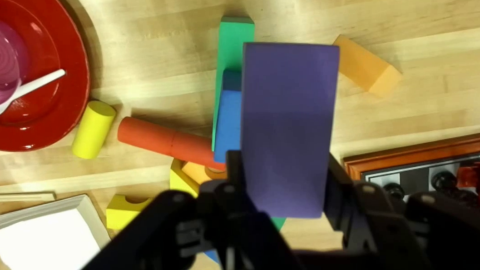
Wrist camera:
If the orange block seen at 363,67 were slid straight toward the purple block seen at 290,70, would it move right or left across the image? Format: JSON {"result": "left"}
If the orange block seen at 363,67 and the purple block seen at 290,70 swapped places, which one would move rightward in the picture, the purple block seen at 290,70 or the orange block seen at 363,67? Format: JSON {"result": "the purple block"}
